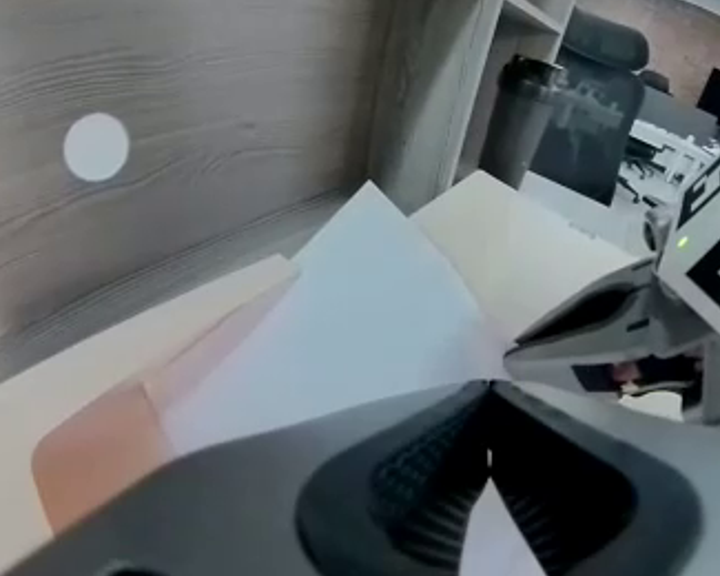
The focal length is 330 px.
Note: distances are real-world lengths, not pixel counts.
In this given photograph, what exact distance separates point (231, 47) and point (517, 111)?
33.9 cm

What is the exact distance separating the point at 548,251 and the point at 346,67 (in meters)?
0.305

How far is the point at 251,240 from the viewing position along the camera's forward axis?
1.168ft

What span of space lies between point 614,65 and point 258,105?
108.8 centimetres

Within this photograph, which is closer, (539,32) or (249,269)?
(249,269)

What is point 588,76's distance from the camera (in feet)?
2.392

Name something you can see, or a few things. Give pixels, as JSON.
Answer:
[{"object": "sheet", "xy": [348, 317]}]

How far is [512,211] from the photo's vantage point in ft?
1.165

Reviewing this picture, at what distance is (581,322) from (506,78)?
1.138 ft

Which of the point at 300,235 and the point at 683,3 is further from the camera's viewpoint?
the point at 683,3

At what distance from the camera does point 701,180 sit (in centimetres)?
8.9

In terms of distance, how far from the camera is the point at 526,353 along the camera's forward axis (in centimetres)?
17.9

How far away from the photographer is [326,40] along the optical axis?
0.960 feet

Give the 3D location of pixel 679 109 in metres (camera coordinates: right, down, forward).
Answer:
(2.033, -1.144, 1.300)

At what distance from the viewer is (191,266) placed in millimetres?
322

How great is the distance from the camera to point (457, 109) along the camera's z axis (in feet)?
1.021

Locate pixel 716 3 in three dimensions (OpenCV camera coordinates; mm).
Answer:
(4026, -3419, 1495)

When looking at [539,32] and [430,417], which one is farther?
[539,32]
